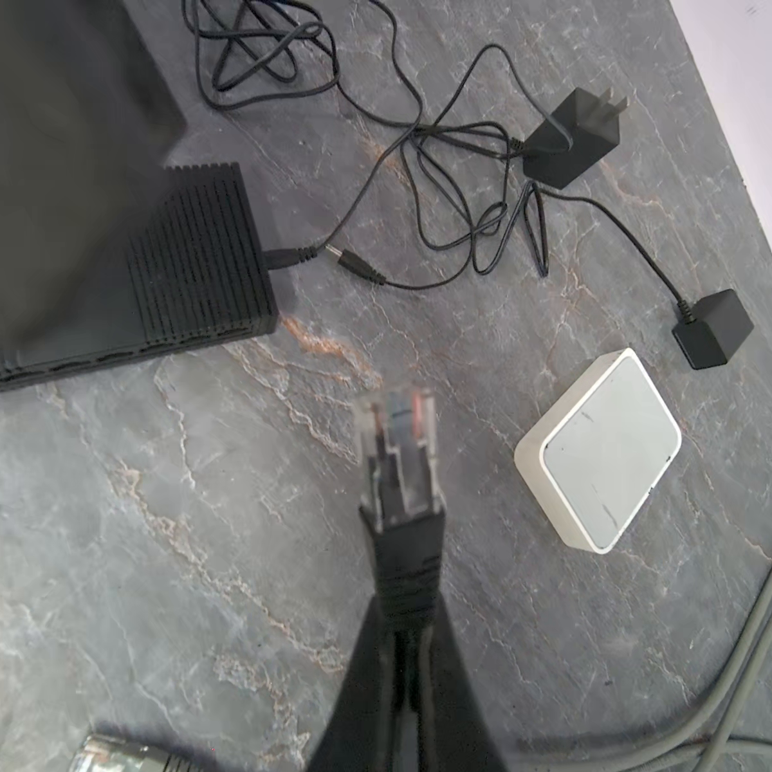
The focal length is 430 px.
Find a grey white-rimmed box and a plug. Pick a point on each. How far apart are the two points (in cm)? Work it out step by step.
Grey white-rimmed box: pixel (594, 457), depth ≈ 24.6 cm
Plug: pixel (585, 114), depth ≈ 25.4 cm
Difference in the image plane ≈ 18.6 cm
Depth difference = 25.4 - 24.6 = 0.8 cm
Distance = sqrt(difference in the image plane^2 + depth difference^2) = sqrt(18.6^2 + 0.8^2) = 18.6 cm
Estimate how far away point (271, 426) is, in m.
0.20
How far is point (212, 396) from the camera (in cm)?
19.3
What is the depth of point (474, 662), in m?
0.22
